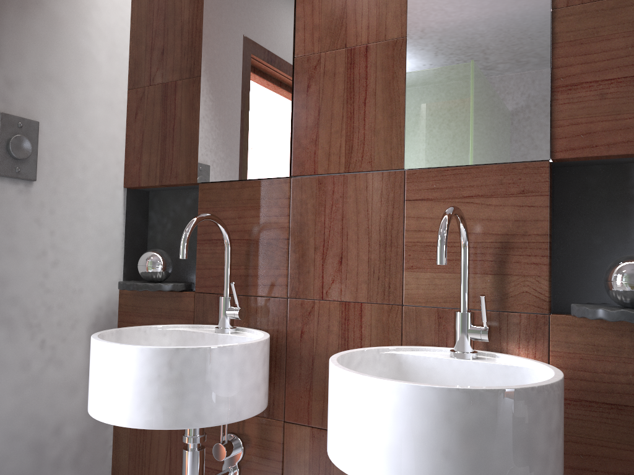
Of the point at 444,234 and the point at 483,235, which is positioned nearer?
the point at 444,234

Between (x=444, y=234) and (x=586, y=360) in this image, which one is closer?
(x=444, y=234)

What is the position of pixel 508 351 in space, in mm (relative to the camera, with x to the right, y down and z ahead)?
(402, 240, 1156)

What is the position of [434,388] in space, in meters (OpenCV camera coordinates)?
(0.18, 0.22, 0.82)

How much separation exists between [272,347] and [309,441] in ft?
0.83

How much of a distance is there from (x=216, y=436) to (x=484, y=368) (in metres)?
0.80

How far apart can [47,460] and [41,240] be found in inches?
24.0

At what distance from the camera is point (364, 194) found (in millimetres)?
1338

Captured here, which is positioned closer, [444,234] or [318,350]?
[444,234]

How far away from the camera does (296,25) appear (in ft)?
4.79

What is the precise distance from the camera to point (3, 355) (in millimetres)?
1414

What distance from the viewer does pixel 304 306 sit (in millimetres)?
1404

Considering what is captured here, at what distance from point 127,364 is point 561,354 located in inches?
34.7

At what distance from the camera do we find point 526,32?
3.83 ft

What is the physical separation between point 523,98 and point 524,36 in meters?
0.13

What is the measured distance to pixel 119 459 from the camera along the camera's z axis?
1.70 metres

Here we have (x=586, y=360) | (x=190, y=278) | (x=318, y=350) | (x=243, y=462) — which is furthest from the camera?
(x=190, y=278)

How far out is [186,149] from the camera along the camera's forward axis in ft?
5.35

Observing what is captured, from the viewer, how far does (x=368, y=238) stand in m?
1.33

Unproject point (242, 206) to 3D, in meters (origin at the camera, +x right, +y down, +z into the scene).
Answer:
(-0.21, -0.09, 1.52)

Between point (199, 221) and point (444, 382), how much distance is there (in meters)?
0.69

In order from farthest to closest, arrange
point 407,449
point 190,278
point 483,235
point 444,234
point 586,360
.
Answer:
point 190,278
point 483,235
point 586,360
point 444,234
point 407,449

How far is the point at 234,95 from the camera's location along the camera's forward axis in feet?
5.07
